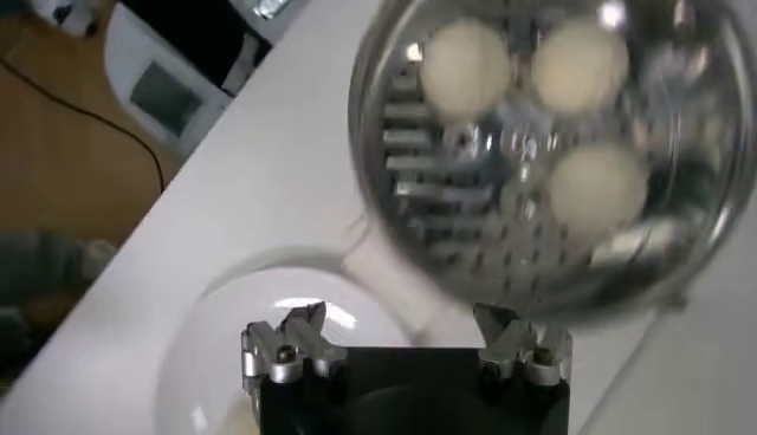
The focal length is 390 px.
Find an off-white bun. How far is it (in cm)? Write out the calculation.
Pixel: (466, 75)
Endpoints: (434, 106), (495, 32)
Size in the image = sqrt((495 - 434)^2 + (106 - 32)^2) = 96 px
Real size: about 7.5 cm
Depth = focal length * real size / size in the image = 390 * 7.5 / 96 = 30.5 cm
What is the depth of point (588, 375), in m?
0.491
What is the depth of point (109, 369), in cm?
46.9
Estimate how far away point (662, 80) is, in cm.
33.7
